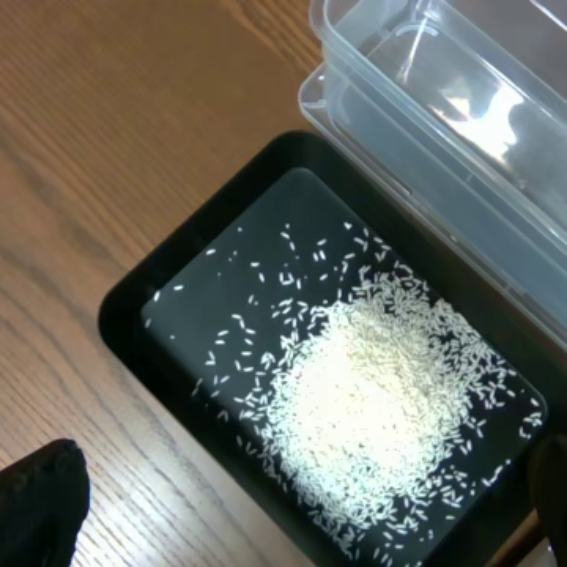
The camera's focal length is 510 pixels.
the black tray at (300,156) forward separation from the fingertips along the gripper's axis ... 0.291 metres
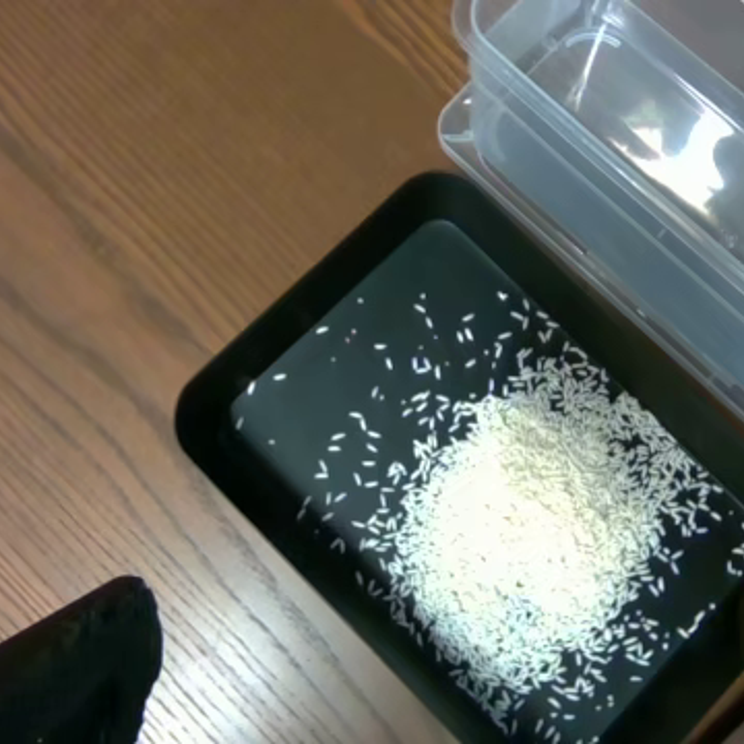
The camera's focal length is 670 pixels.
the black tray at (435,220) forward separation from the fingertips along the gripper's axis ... 0.290 metres
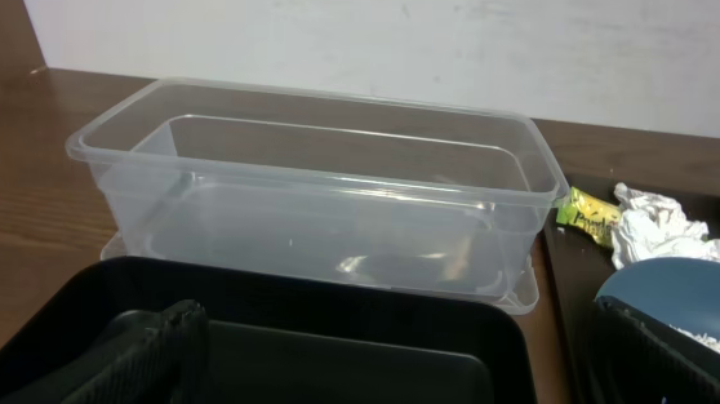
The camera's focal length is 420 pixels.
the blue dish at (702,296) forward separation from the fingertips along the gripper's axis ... 0.156 metres
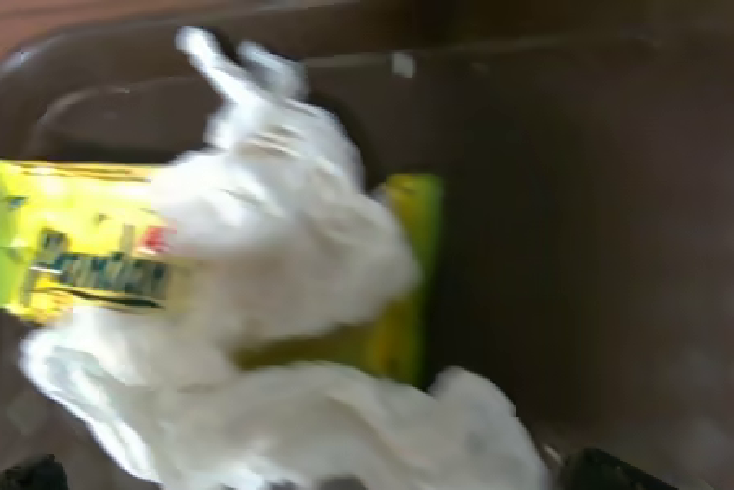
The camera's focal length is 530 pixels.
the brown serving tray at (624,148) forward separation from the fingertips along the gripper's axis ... 0.076 metres
